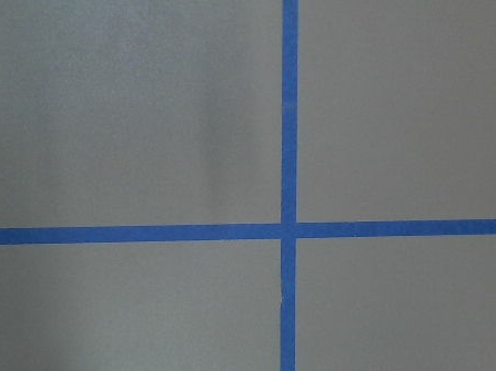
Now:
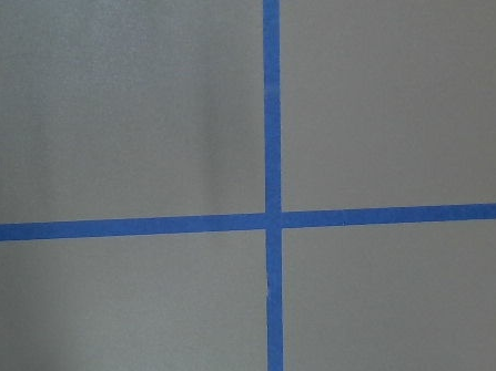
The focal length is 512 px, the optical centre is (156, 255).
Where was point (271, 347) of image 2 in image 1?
[283, 352]
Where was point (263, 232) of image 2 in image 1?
[278, 241]
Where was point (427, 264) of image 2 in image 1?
[436, 275]
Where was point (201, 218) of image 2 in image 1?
[219, 227]
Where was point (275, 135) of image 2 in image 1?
[292, 149]
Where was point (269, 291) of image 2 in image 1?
[282, 299]
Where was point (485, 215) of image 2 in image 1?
[492, 229]
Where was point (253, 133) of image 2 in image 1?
[271, 146]
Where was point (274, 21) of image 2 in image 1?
[293, 40]
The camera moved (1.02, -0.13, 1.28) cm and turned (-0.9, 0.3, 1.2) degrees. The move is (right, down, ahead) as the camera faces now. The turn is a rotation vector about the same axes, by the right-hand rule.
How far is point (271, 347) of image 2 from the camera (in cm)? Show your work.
Same point in image 1: (283, 352)
Lens distortion: small
Without the rotation = (283, 352) rotated by (0.9, -0.3, -1.2) degrees = (282, 341)
Disparity in x = 282 - 271 = 11 px
Pixels from centre = 282 - 156 = 126 px
Depth = (focal length * move right - pixels from centre * move ahead) / disparity = (512 * 1.02 - 126 * 1.28) / 11 = (522.24 - 161.28) / 11 = 360.96 / 11 = 32.8 cm
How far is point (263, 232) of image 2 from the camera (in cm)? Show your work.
Same point in image 1: (278, 241)
Lens distortion: small
Without the rotation = (278, 241) rotated by (0.9, -0.3, -1.2) degrees = (275, 230)
Disparity in x = 275 - 263 = 12 px
Pixels from centre = 275 - 156 = 119 px
Depth = (focal length * move right - pixels from centre * move ahead) / disparity = (512 * 1.02 - 119 * 1.28) / 12 = (522.24 - 152.32) / 12 = 369.92 / 12 = 30.8 cm
